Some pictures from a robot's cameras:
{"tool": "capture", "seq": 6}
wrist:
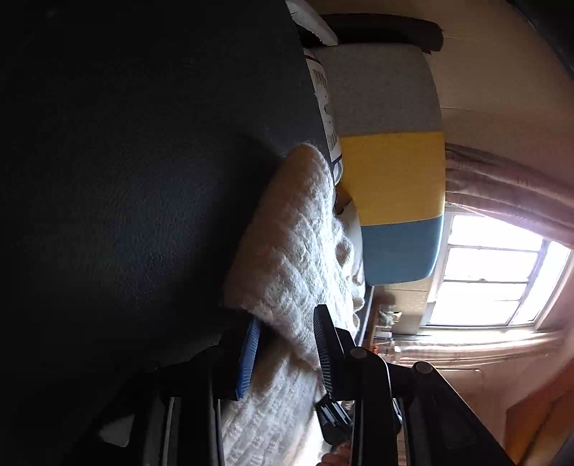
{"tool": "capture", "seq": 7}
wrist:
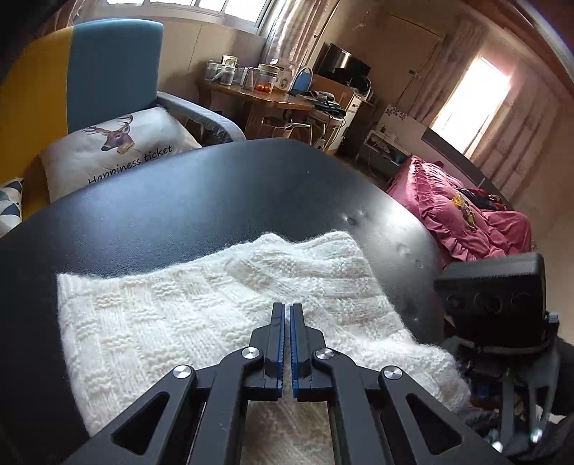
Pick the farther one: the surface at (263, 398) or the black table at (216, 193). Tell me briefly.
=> the black table at (216, 193)
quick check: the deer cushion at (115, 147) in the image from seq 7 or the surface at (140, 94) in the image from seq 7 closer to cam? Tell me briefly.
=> That's the deer cushion at (115, 147) in the image from seq 7.
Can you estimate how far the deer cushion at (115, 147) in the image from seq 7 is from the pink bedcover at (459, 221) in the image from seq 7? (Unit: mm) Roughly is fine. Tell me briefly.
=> It's about 1301 mm.
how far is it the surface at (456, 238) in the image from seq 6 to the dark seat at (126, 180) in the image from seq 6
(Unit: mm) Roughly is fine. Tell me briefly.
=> About 1531 mm.
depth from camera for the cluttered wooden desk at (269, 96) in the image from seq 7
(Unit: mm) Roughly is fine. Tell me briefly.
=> 897 mm from the camera.
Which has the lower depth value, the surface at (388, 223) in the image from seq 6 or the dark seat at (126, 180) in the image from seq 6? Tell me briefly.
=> The dark seat at (126, 180) in the image from seq 6 sits closer.
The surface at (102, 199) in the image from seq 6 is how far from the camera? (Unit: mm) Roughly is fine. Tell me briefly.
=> About 64 mm.
